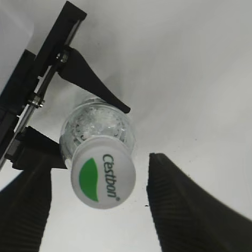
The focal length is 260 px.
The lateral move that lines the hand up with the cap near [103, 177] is 0.1 centimeters to the right.
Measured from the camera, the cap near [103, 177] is 12.4 centimeters away.
